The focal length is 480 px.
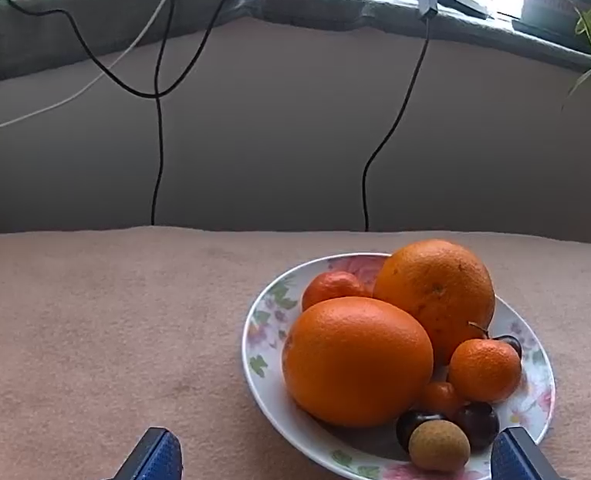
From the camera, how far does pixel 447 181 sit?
54.9 centimetres

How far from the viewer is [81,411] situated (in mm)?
228

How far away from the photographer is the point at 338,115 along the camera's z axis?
491 millimetres

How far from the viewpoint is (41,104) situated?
44.2cm

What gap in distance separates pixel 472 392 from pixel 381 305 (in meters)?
0.06

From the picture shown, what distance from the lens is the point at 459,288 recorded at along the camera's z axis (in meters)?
0.25

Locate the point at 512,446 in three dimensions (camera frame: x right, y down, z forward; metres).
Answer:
(0.049, 0.046, 0.092)

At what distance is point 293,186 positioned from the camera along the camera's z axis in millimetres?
523

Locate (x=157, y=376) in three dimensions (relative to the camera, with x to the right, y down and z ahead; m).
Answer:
(-0.080, 0.076, 0.255)

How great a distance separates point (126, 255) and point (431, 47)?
0.37m

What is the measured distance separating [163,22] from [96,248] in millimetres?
230

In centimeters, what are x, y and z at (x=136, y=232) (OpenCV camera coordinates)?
(-13.1, -0.9, 37.7)

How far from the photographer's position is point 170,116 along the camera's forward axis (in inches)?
18.39

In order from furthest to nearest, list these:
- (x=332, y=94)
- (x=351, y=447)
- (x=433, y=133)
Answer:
(x=433, y=133) → (x=332, y=94) → (x=351, y=447)

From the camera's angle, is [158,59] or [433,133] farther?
[433,133]

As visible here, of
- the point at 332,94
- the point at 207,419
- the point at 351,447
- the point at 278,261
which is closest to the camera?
the point at 351,447

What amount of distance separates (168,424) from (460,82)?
1.482 feet

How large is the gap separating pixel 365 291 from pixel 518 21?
0.54 m

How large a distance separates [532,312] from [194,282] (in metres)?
0.26

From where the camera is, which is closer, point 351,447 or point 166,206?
point 351,447

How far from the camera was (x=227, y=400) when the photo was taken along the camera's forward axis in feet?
0.81

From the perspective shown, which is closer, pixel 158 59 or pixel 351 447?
pixel 351 447

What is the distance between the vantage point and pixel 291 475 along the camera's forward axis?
0.21m
